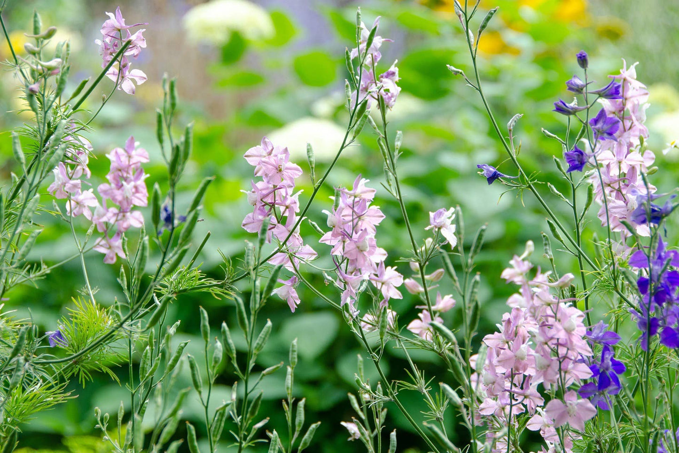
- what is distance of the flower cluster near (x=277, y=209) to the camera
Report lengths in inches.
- The distance between the lens and the flower cluster near (x=277, y=209) is 17.6 in.
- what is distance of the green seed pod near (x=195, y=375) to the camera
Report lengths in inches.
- The distance between the lens and the green seed pod near (x=195, y=375) is 15.0 in.
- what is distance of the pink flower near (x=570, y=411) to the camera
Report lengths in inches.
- The distance between the lens and the pink flower near (x=570, y=411) is 15.8 in.
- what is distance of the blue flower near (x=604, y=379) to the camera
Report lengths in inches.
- The distance between the lens and the blue flower near (x=604, y=379) is 16.2 in.
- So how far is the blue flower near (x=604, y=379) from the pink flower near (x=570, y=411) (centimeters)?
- The blue flower near (x=604, y=379) and the pink flower near (x=570, y=411) are 2.3 cm apart.
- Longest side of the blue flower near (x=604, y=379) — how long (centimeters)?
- At its longest, the blue flower near (x=604, y=379) measures roughly 3.3 cm.
